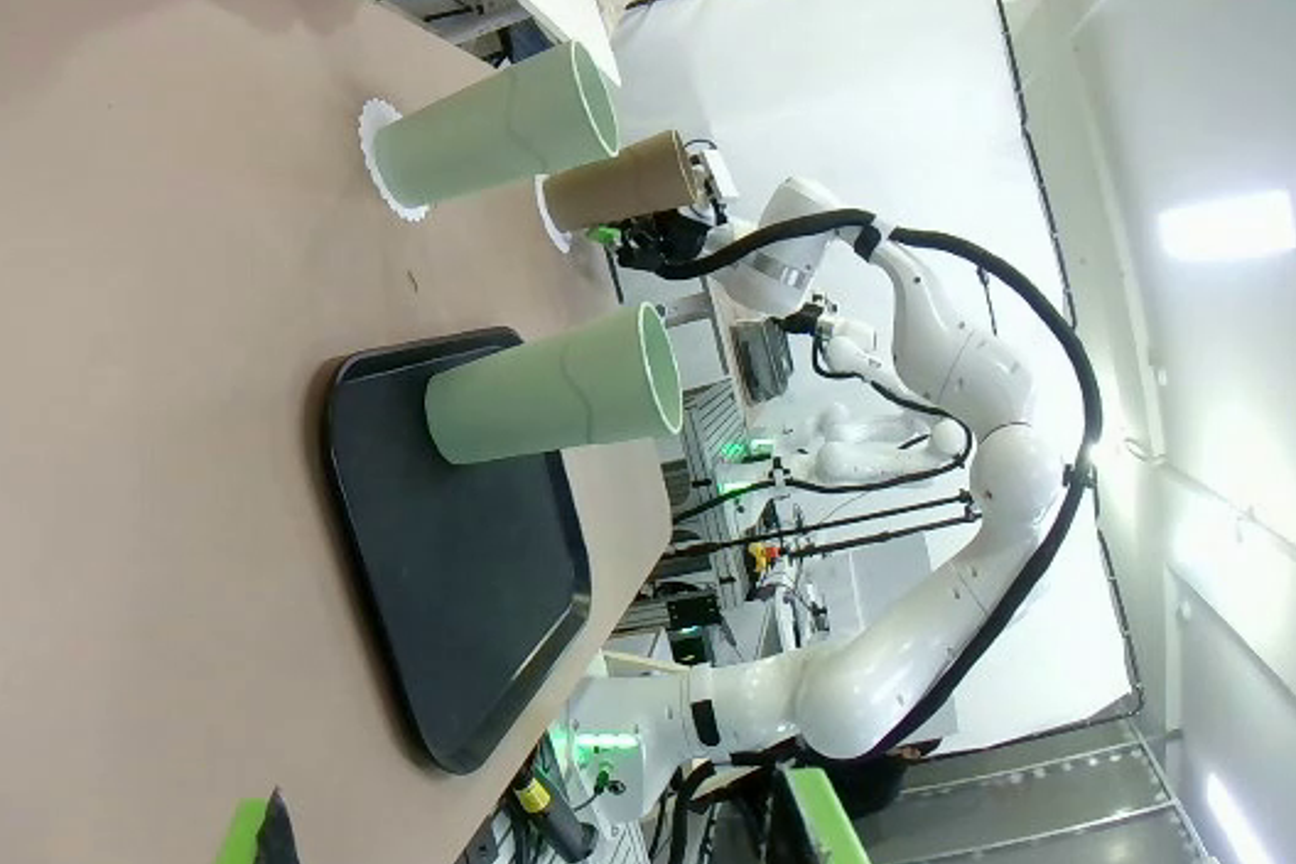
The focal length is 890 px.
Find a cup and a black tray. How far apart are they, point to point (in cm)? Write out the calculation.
Cup: at (600, 384), depth ≈ 53.5 cm
Black tray: at (470, 555), depth ≈ 61.2 cm
Gap across the image ≈ 13.9 cm
Depth gap = 61.2 − 53.5 = 7.7 cm
Straight-line distance = √(gap across the image² + depth gap²) = √(13.9² + 7.7²) = 15.9 cm
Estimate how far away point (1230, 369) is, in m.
2.682
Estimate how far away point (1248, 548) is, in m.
2.765
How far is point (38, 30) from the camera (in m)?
0.312
